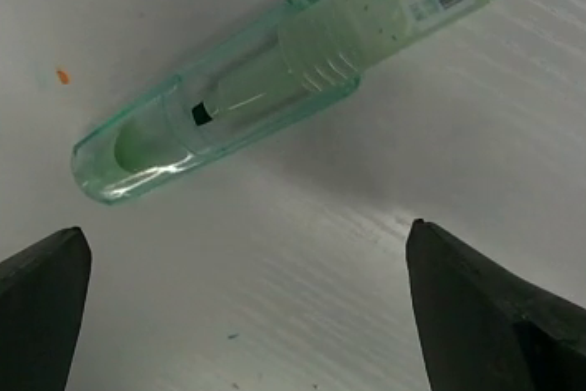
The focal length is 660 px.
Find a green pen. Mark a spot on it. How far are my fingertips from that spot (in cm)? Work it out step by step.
Where the fingertips would meet: at (246, 240), depth ≈ 14.9 cm
Green pen: at (302, 58), depth ≈ 15.8 cm
Forward = object depth - fingertip depth = 15.8 - 14.9 = 0.9 cm
Right of the fingertips ≈ 1.3 cm
Down from the fingertips ≈ -4.3 cm
Total distance = sqrt(forward^2 + right^2 + down^2) = sqrt(0.9^2 + 1.3^2 + (-4.3)^2) = 4.6 cm
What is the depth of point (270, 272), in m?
0.184
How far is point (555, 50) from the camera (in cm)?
14.6
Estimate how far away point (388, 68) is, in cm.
15.7
